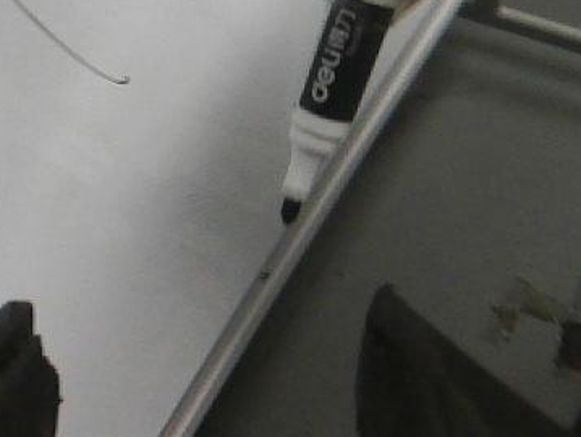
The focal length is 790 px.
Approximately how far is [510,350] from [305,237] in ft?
2.457

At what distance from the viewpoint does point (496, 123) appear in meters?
1.264

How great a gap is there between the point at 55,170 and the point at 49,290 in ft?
0.180

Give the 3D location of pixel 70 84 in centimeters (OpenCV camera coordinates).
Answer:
(-9.9, -6.0, 34.8)

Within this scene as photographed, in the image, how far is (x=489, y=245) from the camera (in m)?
1.185

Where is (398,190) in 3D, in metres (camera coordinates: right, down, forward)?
(0.166, -0.044, 1.245)

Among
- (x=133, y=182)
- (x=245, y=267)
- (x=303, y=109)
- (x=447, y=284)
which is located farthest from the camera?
(x=447, y=284)

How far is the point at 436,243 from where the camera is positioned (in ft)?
3.937

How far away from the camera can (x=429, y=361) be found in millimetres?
102

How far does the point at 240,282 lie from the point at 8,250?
132 mm

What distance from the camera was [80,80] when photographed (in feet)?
1.151

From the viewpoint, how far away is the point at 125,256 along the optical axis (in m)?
0.380

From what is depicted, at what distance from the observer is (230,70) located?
402 mm

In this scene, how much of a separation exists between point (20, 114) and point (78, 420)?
14.6 centimetres

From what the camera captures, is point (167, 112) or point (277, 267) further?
point (277, 267)

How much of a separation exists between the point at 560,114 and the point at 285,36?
93.1 cm

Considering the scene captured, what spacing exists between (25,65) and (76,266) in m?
0.095

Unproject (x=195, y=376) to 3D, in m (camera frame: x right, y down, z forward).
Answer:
(-0.050, 0.082, 0.416)

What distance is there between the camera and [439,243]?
1.199 m

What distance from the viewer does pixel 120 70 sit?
363 mm

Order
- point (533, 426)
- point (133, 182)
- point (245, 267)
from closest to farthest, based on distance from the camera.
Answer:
1. point (533, 426)
2. point (133, 182)
3. point (245, 267)

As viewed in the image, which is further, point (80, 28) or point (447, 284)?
point (447, 284)

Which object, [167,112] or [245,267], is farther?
[245,267]
